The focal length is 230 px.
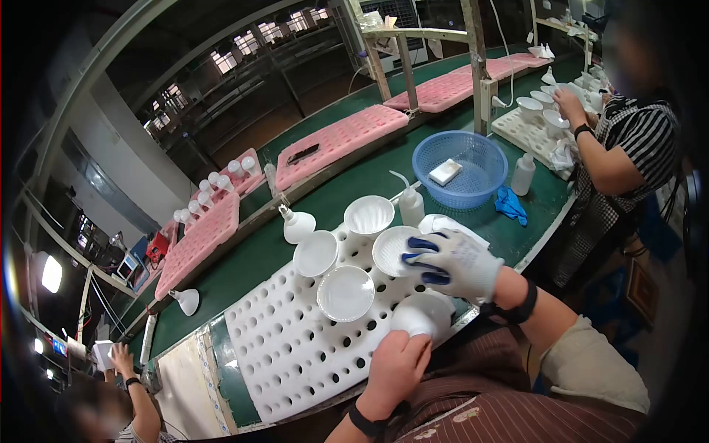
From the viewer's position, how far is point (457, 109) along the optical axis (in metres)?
0.88

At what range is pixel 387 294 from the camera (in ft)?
1.61

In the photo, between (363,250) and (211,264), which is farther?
(211,264)

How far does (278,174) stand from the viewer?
0.83 metres

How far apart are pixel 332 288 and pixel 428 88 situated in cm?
103.1

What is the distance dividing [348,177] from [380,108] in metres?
0.38

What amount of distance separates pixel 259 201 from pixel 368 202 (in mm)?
730

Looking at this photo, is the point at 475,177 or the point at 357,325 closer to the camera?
the point at 357,325

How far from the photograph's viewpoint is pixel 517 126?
26.13 inches

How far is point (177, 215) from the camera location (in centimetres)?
90.5

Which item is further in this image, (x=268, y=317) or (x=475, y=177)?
(x=475, y=177)

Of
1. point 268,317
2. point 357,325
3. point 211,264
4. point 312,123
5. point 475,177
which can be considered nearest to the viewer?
point 357,325

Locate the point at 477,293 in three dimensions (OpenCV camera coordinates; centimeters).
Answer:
(16.7, 9.0, 27.1)

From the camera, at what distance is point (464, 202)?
555 millimetres

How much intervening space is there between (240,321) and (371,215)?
477 millimetres

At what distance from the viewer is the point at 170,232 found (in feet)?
3.31

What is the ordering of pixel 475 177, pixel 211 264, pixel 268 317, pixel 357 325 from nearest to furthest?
pixel 357 325 → pixel 268 317 → pixel 475 177 → pixel 211 264

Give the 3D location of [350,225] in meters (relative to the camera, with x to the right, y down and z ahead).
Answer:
(-0.012, -0.006, 0.521)

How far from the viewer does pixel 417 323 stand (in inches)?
13.69

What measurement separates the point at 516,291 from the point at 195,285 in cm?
100.7

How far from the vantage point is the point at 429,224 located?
1.785 ft

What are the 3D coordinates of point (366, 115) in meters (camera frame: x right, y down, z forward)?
(0.046, -0.486, 0.896)

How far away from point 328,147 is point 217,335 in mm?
773
